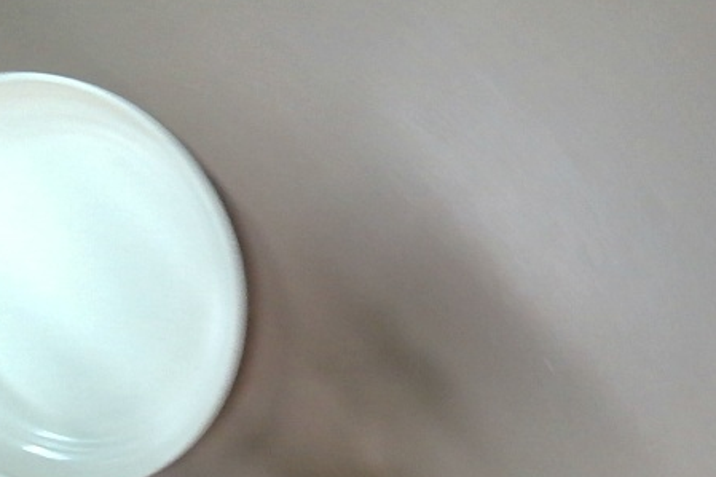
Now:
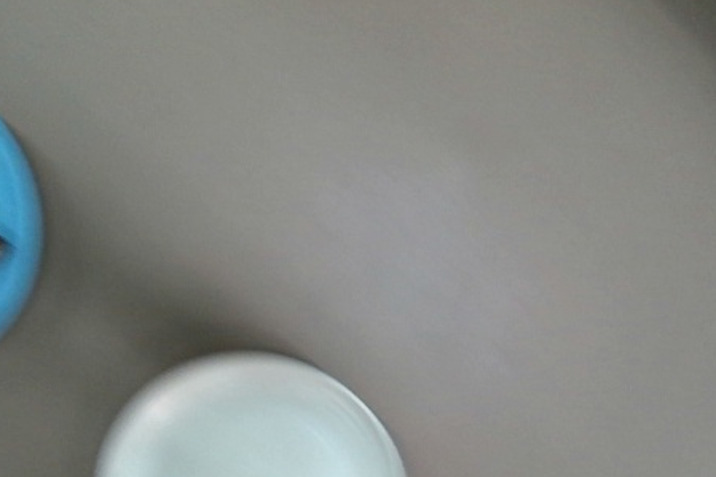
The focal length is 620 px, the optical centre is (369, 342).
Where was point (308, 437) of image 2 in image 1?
[140, 218]
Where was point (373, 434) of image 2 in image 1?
[217, 215]
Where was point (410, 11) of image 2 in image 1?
out of view
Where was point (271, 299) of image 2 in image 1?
[106, 10]
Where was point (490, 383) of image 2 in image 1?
[414, 169]
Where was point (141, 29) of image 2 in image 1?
out of view
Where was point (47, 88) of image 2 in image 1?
out of view
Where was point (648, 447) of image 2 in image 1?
[666, 307]
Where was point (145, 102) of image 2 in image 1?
out of view
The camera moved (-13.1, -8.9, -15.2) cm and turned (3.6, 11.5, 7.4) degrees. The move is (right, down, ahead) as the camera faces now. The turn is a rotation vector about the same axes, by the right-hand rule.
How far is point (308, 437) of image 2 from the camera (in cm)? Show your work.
Same point in image 1: (140, 218)
Lens distortion: small
With the camera's turn undone = (140, 218) rotated by (-3.6, -11.5, -7.4) degrees = (-25, 289)
Disparity in x = -25 - 308 = -333 px
Pixels from centre = -25 - 369 = -394 px
Depth = (focal length × move right - pixels from centre × move ahead) / disparity = (620 × (-13.1) - (-394) × (-15.2)) / (-333) = (-8122 - 5988.8) / (-333) = -14110.8 / (-333) = 42.4 cm
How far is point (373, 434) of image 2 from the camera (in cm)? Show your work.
Same point in image 1: (217, 215)
Lens distortion: small
With the camera's turn undone = (217, 215) rotated by (-3.6, -11.5, -7.4) degrees = (65, 277)
Disparity in x = 65 - 373 = -308 px
Pixels from centre = 65 - 369 = -304 px
Depth = (focal length × move right - pixels from centre × move ahead) / disparity = (620 × (-13.1) - (-304) × (-15.2)) / (-308) = (-8122 - 4620.8) / (-308) = -12742.8 / (-308) = 41.4 cm
